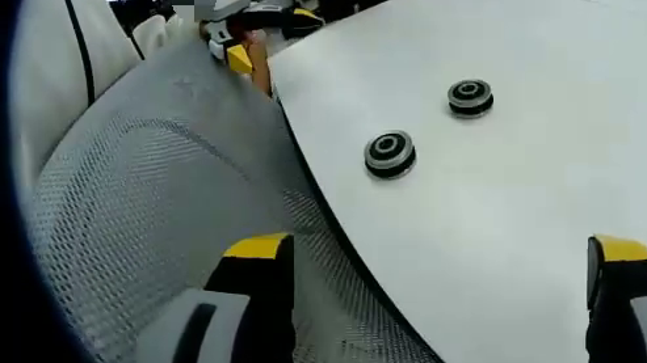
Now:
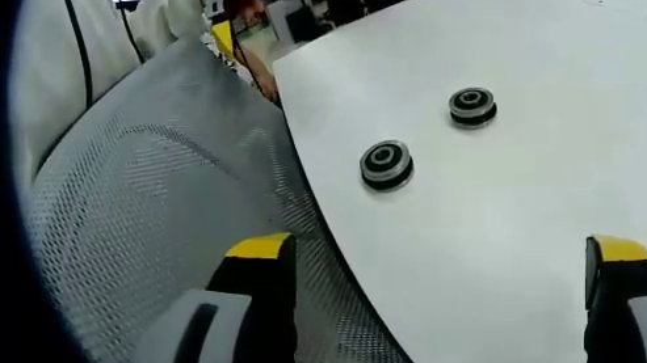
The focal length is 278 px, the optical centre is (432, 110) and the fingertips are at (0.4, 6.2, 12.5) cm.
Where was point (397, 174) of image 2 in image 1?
[401, 162]
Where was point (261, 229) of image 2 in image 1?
[264, 223]
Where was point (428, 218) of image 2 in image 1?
[432, 203]
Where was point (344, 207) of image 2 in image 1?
[349, 195]
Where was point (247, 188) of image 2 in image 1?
[250, 180]
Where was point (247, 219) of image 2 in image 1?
[251, 210]
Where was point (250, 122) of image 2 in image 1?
[249, 117]
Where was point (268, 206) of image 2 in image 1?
[271, 198]
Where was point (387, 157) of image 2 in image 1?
[391, 146]
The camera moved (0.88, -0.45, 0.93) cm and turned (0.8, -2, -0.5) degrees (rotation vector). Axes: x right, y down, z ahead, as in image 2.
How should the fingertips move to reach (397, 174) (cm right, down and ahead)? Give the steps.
Same point in image 1: (401, 162)
Lens distortion: small
Without the rotation = (401, 162) rotated by (-0.8, 2, 0.5) degrees = (410, 166)
Disparity in x = 410 - 397 = 13 px
Pixels from centre = 410 - 432 = -22 px
Depth = (focal length * move right - pixels from centre * move ahead) / disparity = (278 * 0.88 - (-22) * 0.93) / 13 = (244.64 - (-20.46)) / 13 = 265.1 / 13 = 20.4 cm
Right of the camera = (x - centre x) * depth / focal length = (397 - 432) * 20.4 / 278 = -2.6 cm
Down from the camera = (y - centre y) * depth / focal length = (174 - 110) * 20.4 / 278 = 4.7 cm
From the fingertips = (right, down, depth) - fingertips = (-2.6, 4.7, 20.4) - (0.4, 6.2, 12.5) = (-3.0, -1.5, 7.9) cm
Is that point where the fingertips would close? no
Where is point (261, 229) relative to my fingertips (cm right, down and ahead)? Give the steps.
Same point in image 1: (264, 223)
Lens distortion: too large to triangulate
Depth: about 16.7 cm
Right of the camera: about -12.9 cm
Down from the camera: about 9.0 cm
From the fingertips = (right, down, depth) - fingertips = (-12.9, 9.0, 16.7) - (0.4, 6.2, 12.5) = (-13.3, 2.8, 4.2) cm
Is that point where the fingertips would close? no
